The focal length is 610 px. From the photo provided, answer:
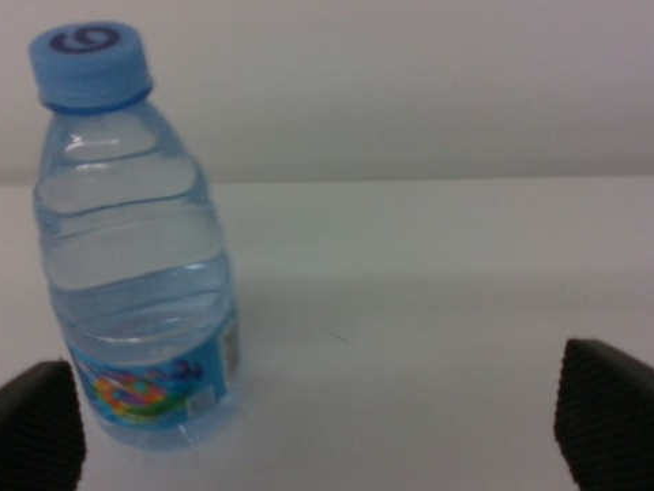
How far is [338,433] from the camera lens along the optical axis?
268mm

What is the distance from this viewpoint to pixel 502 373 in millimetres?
299

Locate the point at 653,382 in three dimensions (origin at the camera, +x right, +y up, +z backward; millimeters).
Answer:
(51, -21, -100)

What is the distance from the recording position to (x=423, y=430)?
27.2 cm

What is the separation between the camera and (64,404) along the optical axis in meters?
0.111

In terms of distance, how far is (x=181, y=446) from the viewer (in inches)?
10.15

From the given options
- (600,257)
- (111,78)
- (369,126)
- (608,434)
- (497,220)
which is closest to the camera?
(608,434)

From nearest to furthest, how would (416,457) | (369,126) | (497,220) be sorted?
(416,457)
(497,220)
(369,126)

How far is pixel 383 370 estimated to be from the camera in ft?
0.974

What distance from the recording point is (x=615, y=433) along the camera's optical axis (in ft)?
0.333

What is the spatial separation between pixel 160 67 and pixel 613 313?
1.055 feet

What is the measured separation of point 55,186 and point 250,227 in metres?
0.208

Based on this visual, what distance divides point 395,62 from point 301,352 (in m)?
0.228

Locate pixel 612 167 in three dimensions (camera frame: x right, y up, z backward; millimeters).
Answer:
(222, 61, -500)

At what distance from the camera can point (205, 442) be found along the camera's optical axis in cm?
26.1

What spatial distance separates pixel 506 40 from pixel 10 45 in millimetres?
335

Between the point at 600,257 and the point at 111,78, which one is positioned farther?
the point at 600,257

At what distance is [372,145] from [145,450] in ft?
0.956

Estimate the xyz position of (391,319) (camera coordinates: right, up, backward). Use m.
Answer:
(0.034, -0.039, -0.323)

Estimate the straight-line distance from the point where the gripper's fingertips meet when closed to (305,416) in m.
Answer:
0.161

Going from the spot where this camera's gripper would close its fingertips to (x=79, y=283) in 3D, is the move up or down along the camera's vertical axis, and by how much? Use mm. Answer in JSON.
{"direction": "up", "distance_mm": 21}

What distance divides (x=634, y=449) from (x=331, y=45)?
0.367 m

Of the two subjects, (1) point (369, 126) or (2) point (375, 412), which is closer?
(2) point (375, 412)

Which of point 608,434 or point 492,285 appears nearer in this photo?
point 608,434

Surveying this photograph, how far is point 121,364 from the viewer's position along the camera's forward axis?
0.659ft

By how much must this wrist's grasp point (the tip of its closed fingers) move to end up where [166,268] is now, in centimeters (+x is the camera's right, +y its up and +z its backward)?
(-5.1, 2.5, -7.6)

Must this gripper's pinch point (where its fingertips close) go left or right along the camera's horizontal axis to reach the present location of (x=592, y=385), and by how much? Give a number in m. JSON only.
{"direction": "right", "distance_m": 0.046}
